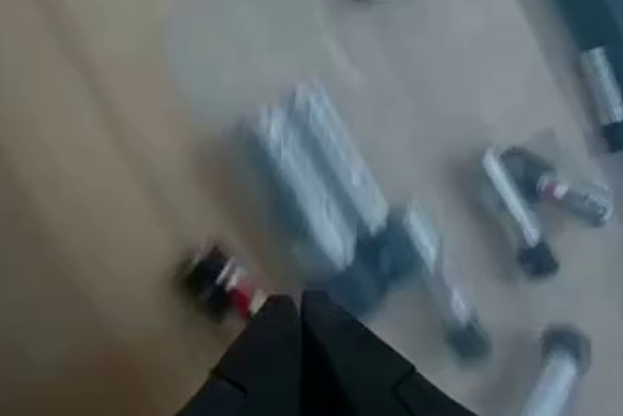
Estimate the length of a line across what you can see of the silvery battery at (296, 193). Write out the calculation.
Real size ≈ 1.2 cm
Edges: (272, 206), (323, 180)
Size in the image = sqrt((323 - 272)^2 + (206 - 180)^2) = 57 px
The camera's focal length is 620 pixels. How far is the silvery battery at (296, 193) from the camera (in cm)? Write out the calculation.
Depth = focal length * real size / size in the image = 620 * 1.2 / 57 = 13.1 cm
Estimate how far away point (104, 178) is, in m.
0.12
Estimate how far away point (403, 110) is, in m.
0.18
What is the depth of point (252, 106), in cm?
14.1
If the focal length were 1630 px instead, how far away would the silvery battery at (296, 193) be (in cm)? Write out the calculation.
Depth = focal length * real size / size in the image = 1630 * 1.2 / 57 = 34.3 cm
